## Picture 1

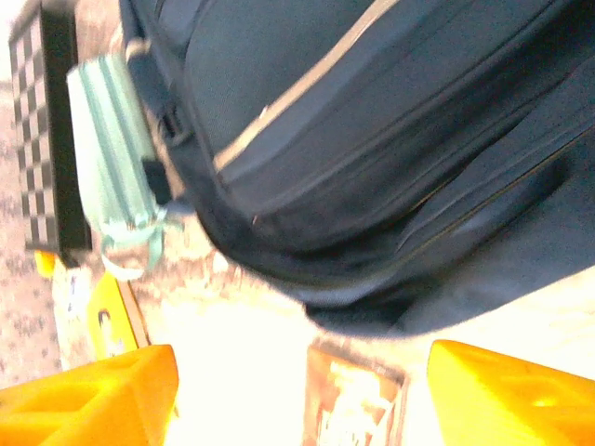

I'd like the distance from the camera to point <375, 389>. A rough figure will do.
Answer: 244 mm
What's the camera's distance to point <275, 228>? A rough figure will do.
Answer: 241 mm
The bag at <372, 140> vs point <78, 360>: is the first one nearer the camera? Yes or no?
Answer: yes
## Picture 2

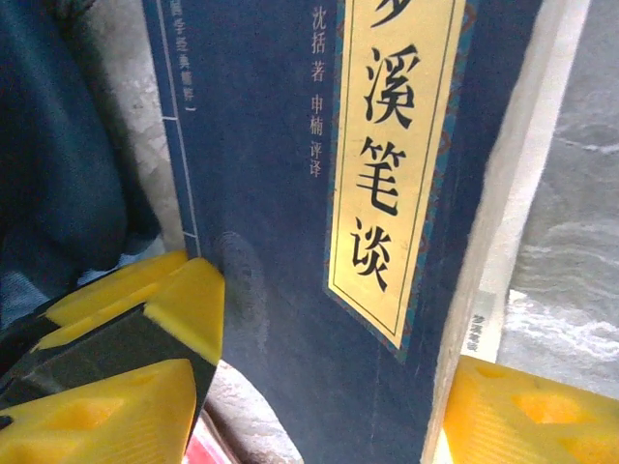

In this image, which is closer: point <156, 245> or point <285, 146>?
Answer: point <285, 146>
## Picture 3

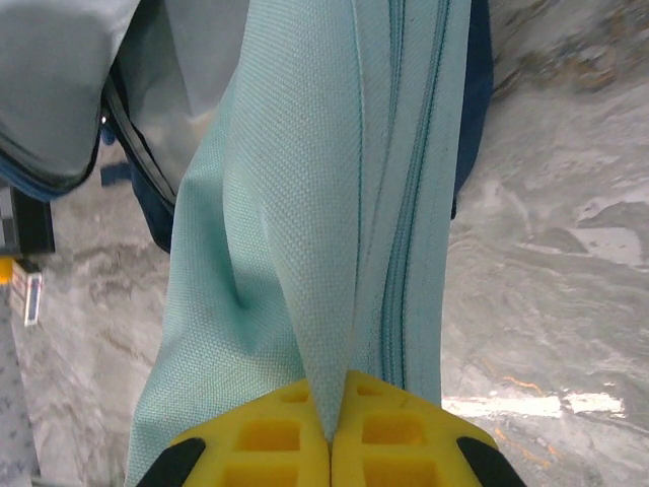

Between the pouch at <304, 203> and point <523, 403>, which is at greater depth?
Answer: point <523, 403>
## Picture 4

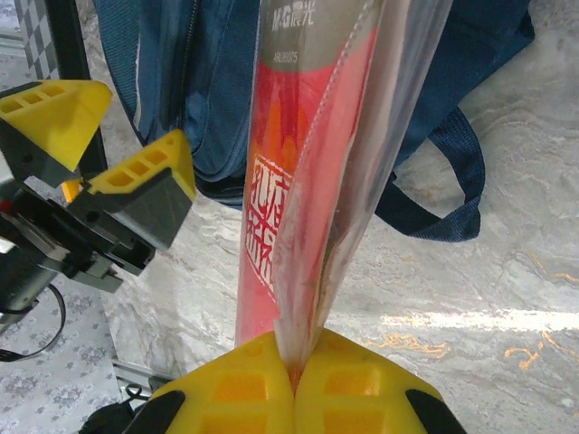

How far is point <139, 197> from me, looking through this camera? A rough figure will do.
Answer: 175 mm
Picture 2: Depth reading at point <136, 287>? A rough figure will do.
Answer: 155 mm
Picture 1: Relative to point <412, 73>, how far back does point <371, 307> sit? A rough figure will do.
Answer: 30 mm
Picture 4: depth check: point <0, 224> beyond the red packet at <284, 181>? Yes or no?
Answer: yes
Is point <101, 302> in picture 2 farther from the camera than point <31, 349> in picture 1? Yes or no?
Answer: no
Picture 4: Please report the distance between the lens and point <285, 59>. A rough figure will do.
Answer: 85 mm
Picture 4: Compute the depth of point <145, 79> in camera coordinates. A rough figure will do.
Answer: 236 mm
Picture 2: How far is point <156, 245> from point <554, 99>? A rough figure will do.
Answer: 179 mm
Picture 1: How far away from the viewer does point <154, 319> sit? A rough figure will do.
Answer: 438 mm
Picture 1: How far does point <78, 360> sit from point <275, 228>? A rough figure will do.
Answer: 568 mm
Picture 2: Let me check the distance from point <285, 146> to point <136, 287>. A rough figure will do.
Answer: 92 mm
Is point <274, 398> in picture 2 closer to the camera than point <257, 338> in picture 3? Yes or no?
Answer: no
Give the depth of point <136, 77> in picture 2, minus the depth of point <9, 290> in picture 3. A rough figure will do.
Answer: -545 mm
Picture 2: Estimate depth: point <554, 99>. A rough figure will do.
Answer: 85 mm
